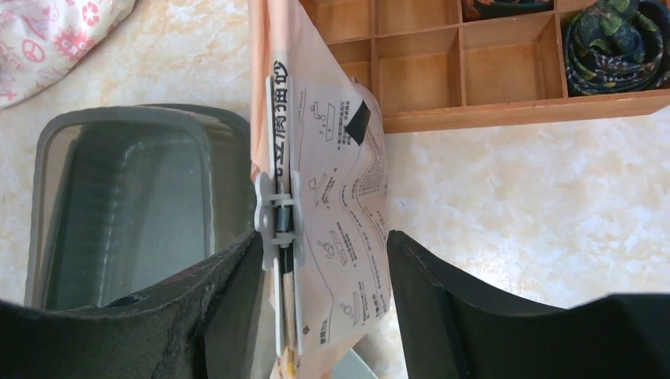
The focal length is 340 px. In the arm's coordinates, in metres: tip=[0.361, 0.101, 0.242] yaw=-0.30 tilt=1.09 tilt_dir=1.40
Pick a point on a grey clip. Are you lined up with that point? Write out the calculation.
Grey clip: at (280, 226)
Going straight down, the gripper lands at: (363, 248)
Error right in the picture ≈ -0.025 m
Error up in the picture ≈ 0.007 m
Picture right, in the arm's axes = (cos(yaw), sin(yaw)) = (cos(-0.30), sin(-0.30)) = (0.955, -0.296)
Picture up, in the arm's axes = (-sin(yaw), cos(yaw)) = (0.296, 0.955)
Move = error right · picture right + error up · picture up = -0.025 · (0.955, -0.296) + 0.007 · (0.296, 0.955) = (-0.022, 0.014) m
Target = tip + move = (0.361, 0.101) + (-0.022, 0.014) = (0.339, 0.115) m
Distance to move = √((-0.022)² + 0.014²) = 0.026 m
Lined up (within 0.02 m)? 0.026 ≥ 0.02, so no
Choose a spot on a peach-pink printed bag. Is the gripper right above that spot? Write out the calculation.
Peach-pink printed bag: at (336, 158)
Going straight down, the gripper lands at: (363, 248)
Error right in the picture ≈ -0.012 m
Error up in the picture ≈ 0.059 m
Picture right, in the arm's axes = (cos(yaw), sin(yaw)) = (cos(-0.30), sin(-0.30)) = (0.955, -0.296)
Picture up, in the arm's axes = (-sin(yaw), cos(yaw)) = (0.296, 0.955)
Move = error right · picture right + error up · picture up = -0.012 · (0.955, -0.296) + 0.059 · (0.296, 0.955) = (0.006, 0.060) m
Target = tip + move = (0.361, 0.101) + (0.006, 0.060) = (0.367, 0.161) m
Distance to move = √(0.006² + 0.060²) = 0.060 m
Lined up (within 0.02 m)? 0.060 ≥ 0.02, so no
